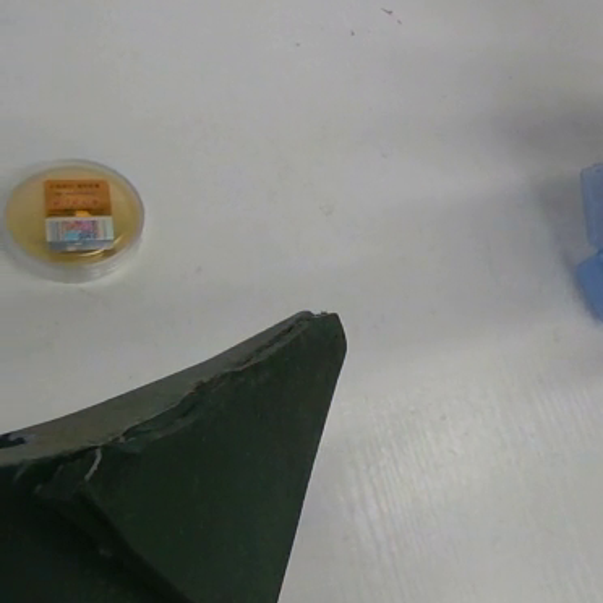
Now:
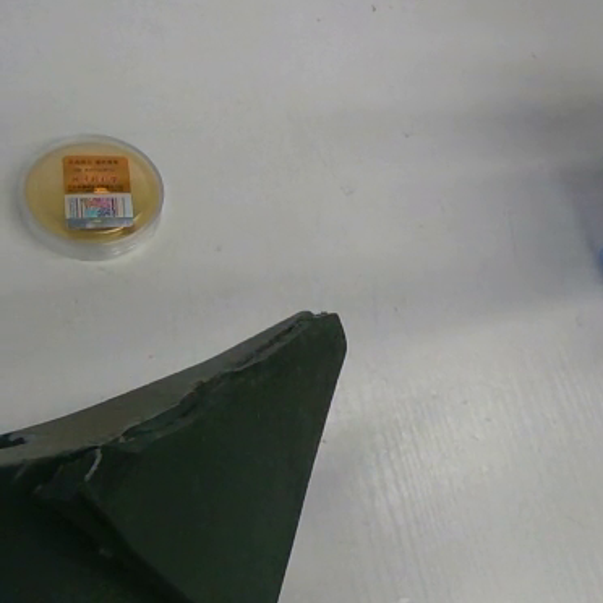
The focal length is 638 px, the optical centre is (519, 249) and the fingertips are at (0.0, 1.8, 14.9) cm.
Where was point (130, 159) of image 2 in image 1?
[110, 182]
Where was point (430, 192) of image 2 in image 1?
[407, 211]
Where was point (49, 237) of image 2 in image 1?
[30, 260]
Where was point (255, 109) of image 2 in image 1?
[234, 132]
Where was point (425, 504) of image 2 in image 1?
[405, 519]
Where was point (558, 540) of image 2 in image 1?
[537, 552]
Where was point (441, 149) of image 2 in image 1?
[418, 169]
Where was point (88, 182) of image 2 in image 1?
[69, 205]
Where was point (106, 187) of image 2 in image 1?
[87, 210]
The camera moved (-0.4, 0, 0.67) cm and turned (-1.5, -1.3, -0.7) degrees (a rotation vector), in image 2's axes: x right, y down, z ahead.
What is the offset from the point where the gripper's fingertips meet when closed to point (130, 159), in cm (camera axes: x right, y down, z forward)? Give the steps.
Same point in image 1: (110, 182)
Lens distortion: small
With the camera's turn undone = (110, 182) rotated by (1.5, 1.3, 0.7) degrees = (130, 161)
Disparity in y = 161 − 159 = 2 px, too small to triangulate
Depth ≈ 21.0 cm
Right of the camera ≈ -13.0 cm
Down from the camera ≈ -3.0 cm
Offset = (right, down, depth) − fingertips = (-13.0, -3.0, 21.0) − (0.0, 1.8, 14.9) = (-13.0, -4.8, 6.1) cm
Between the fingers? no
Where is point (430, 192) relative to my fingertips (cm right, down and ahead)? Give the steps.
Same point in image 1: (407, 211)
Lens distortion: small
With the camera's turn undone = (407, 211) rotated by (1.5, 1.3, 0.7) degrees = (422, 193)
Disparity in x = 422 − 430 = -8 px, too small to triangulate
Depth ≈ 28.2 cm
Right of the camera = (x − centre x) × depth / focal length = (430 − 519) × 28.2 / 638 = -3.9 cm
Down from the camera = (y − centre y) × depth / focal length = (192 − 249) × 28.2 / 638 = -2.5 cm
Offset = (right, down, depth) − fingertips = (-3.9, -2.5, 28.2) − (0.0, 1.8, 14.9) = (-3.9, -4.3, 13.3) cm
Between the fingers? no
